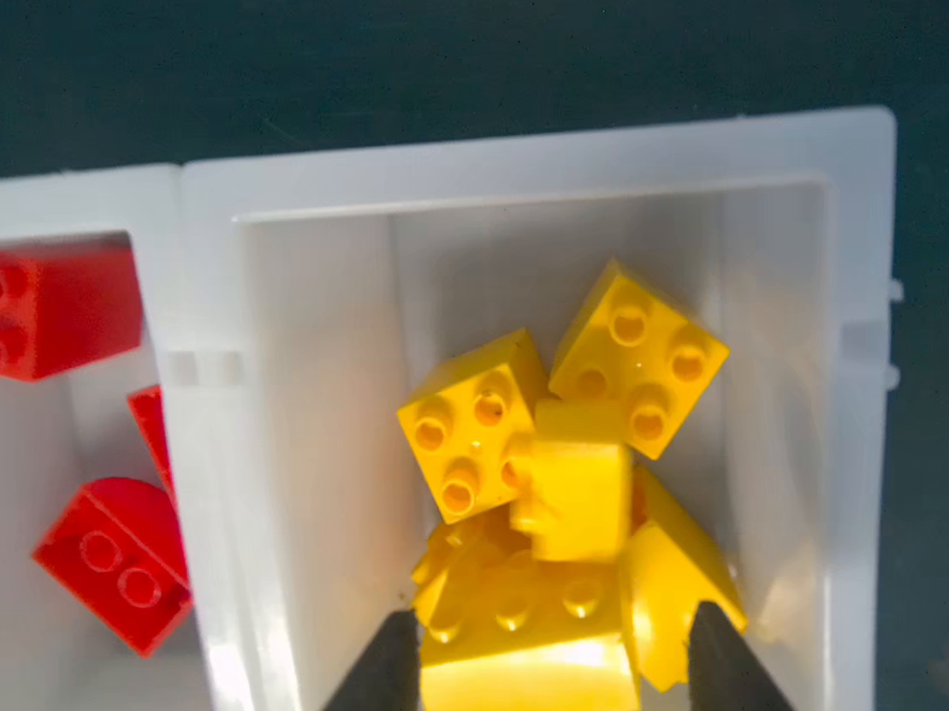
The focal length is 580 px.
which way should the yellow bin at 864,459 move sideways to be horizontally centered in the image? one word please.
left

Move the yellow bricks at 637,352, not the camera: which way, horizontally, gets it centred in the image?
left

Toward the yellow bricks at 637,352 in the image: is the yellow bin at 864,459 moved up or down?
up

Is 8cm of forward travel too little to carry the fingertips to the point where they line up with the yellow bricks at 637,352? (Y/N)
N

